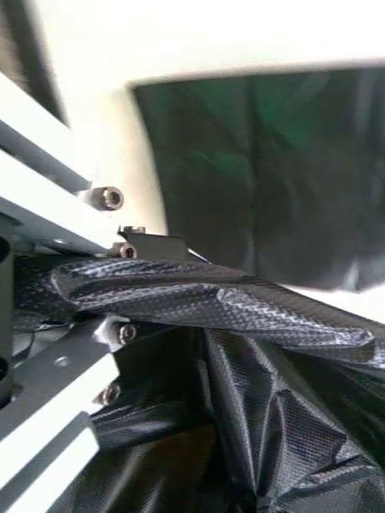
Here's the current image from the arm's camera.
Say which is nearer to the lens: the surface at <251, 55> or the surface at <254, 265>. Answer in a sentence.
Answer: Between the surface at <251, 55> and the surface at <254, 265>, the one closer to the camera is the surface at <251, 55>.
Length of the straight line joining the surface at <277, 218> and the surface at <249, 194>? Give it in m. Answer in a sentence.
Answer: The surface at <277, 218> and the surface at <249, 194> are 0.042 m apart.
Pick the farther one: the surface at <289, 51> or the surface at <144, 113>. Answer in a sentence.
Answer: From the camera's viewpoint, the farther of the surface at <289, 51> and the surface at <144, 113> is the surface at <144, 113>.
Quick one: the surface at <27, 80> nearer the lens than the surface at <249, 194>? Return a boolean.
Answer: false
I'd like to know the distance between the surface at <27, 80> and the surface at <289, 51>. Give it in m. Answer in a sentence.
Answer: Taking depth into account, the surface at <27, 80> and the surface at <289, 51> are 0.349 m apart.
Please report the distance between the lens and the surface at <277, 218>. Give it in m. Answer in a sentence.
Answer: Measured from the camera, the surface at <277, 218> is 0.361 m away.
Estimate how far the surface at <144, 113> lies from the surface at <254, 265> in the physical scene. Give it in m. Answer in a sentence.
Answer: The distance from the surface at <254, 265> to the surface at <144, 113> is 0.246 m.
